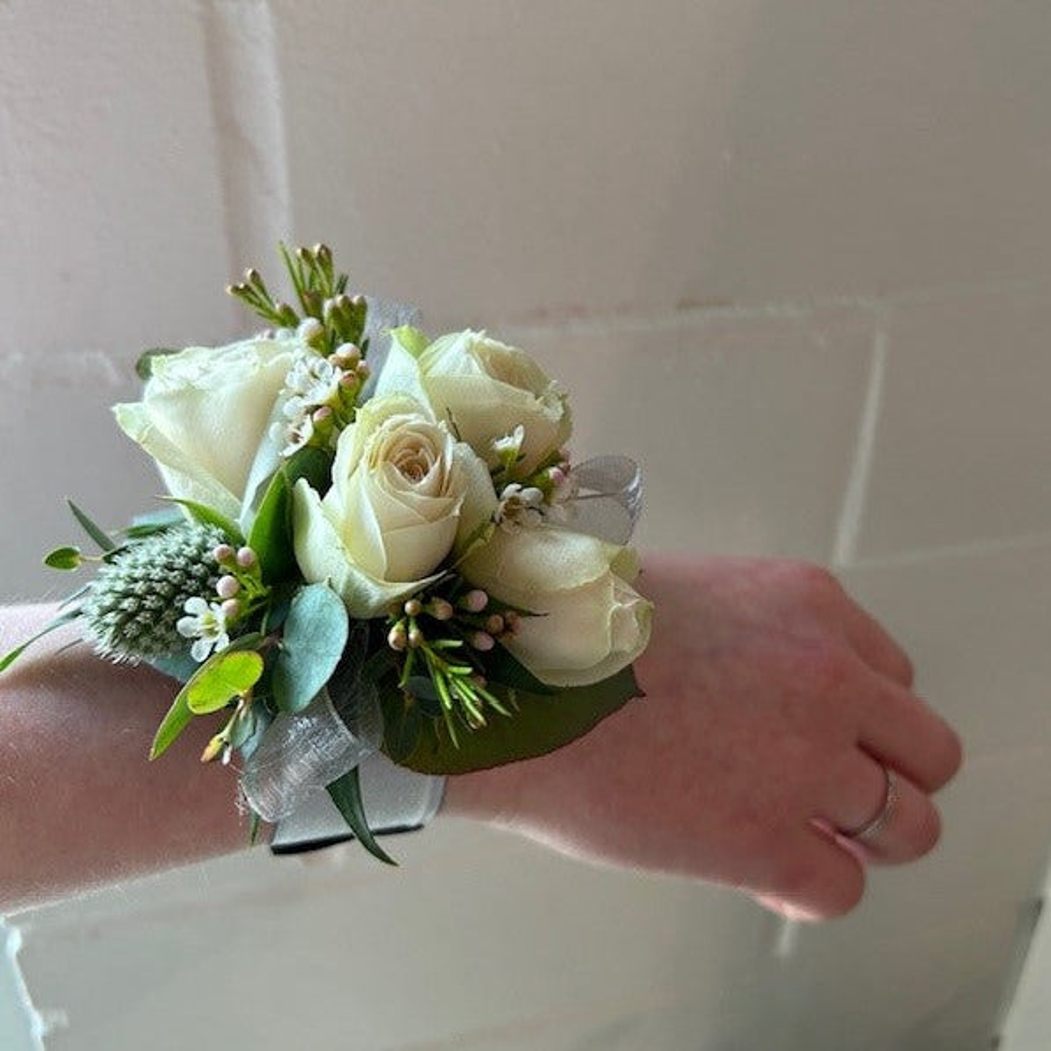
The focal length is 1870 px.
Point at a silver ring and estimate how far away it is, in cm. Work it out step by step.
Location: (884, 810)
Endpoints: (861, 838), (896, 779)
Size in the image = √((896 - 861)² + (838 - 779)²) = 69 px
Physical size ≈ 1.8 cm
Depth = focal length × physical size / size in the image = 1870 × 1.8 / 69 = 48.8 cm
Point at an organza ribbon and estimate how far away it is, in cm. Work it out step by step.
Location: (316, 740)
Endpoints: (256, 812), (367, 632)
Size in the image = √((367 - 256)² + (812 - 632)²) = 211 px
Physical size ≈ 4.0 cm
Depth = focal length × physical size / size in the image = 1870 × 4.0 / 211 = 35.5 cm
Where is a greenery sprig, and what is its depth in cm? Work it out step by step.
Location: (314, 301)
Endpoints: (247, 270), (363, 328)
Size in the image = √((363 - 247)² + (328 - 270)²) = 130 px
Physical size ≈ 2.6 cm
Depth = focal length × physical size / size in the image = 1870 × 2.6 / 130 = 37.4 cm
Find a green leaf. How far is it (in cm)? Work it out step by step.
Location: (513, 731)
Endpoints: (386, 752), (639, 696)
Size in the image = √((639 - 386)² + (752 - 696)²) = 259 px
Physical size ≈ 5.2 cm
Depth = focal length × physical size / size in the image = 1870 × 5.2 / 259 = 37.5 cm
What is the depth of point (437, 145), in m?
0.445
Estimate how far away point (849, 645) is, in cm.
48.4
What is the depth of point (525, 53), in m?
0.438
